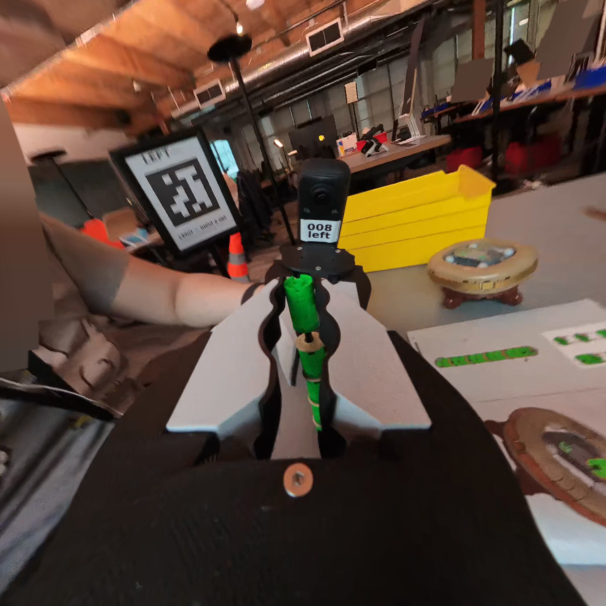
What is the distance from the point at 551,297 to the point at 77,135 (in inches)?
281.36

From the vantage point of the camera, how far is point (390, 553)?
0.135 feet

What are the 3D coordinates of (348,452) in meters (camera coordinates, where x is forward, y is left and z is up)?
(0.058, -0.010, -0.034)

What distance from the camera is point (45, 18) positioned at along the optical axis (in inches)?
95.26

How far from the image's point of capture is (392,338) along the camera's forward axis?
0.09 metres

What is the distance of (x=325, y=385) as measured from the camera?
74 millimetres

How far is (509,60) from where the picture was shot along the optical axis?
3925mm

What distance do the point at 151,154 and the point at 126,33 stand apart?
17.721 feet

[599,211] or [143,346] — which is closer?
[599,211]

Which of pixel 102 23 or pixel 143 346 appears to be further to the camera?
pixel 102 23

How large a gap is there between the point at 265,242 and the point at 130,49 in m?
4.07

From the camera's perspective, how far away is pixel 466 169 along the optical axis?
461 millimetres

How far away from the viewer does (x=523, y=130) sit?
9.398 feet

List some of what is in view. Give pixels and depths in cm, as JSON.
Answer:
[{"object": "short green cylinder", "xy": [300, 308], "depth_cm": 13.4}]

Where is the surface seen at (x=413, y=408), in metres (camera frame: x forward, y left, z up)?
(0.068, -0.030, -0.028)

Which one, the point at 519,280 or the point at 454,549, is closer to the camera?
the point at 454,549

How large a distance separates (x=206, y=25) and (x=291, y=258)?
638.4cm

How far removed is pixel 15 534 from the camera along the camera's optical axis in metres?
0.21
